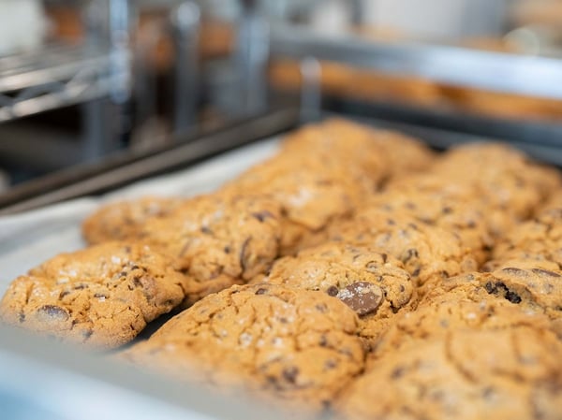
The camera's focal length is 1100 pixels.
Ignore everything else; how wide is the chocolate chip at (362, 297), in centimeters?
1.9 cm
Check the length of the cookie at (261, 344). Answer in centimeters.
9.0 cm
